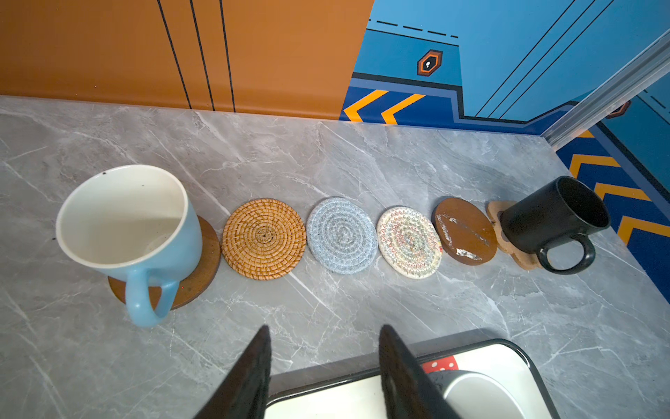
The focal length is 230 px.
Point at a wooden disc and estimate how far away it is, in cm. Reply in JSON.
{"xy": [464, 227], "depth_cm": 38.1}
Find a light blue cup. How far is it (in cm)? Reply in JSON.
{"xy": [98, 227], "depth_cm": 19.5}
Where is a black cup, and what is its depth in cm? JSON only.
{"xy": [561, 213], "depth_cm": 32.3}
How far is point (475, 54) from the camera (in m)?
0.417
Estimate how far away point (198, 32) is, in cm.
32.8
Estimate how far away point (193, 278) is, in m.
0.263
